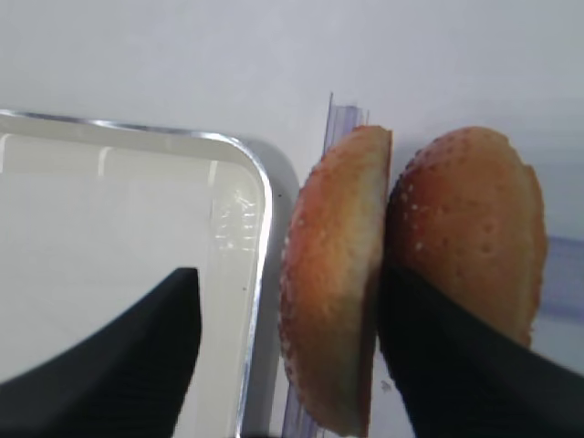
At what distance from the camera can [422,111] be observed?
205 millimetres

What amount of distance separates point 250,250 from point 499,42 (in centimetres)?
14.8

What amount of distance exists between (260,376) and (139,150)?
0.422ft

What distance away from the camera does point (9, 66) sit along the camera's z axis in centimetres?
24.5

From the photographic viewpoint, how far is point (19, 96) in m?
0.24

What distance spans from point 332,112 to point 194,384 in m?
0.15

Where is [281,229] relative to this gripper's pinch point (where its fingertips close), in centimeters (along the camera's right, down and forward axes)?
(-0.6, -1.3, 9.1)

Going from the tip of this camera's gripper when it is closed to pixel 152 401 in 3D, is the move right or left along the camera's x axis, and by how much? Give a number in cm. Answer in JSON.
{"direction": "left", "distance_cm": 2.7}

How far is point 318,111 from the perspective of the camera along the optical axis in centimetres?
21.4

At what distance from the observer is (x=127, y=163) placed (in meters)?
0.23

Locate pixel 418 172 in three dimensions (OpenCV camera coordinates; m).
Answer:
(0.038, -0.010, 0.136)

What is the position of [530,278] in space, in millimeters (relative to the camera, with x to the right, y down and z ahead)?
(57, 18, 109)

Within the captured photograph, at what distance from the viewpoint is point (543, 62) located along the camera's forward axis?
0.638 feet

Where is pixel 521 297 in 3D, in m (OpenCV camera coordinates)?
(0.055, 0.022, 0.108)

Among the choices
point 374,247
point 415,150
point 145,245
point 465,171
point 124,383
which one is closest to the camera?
point 124,383

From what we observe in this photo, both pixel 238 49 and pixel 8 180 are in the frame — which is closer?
pixel 238 49

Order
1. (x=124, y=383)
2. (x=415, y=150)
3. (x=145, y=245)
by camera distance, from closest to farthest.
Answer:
(x=124, y=383)
(x=415, y=150)
(x=145, y=245)

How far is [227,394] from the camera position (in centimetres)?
22.2

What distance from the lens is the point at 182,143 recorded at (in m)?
0.21

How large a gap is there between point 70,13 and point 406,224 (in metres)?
0.21

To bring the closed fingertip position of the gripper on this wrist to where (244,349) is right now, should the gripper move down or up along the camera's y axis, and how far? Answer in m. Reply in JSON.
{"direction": "down", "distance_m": 0.046}

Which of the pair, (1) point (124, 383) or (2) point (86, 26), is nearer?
(1) point (124, 383)

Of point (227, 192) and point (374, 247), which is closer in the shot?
point (374, 247)

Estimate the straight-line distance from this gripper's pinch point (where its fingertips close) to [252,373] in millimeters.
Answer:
109

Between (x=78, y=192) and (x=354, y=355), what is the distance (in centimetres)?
19.0

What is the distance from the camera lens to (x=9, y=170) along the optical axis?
0.800 ft

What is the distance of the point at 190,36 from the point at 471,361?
20.6 centimetres
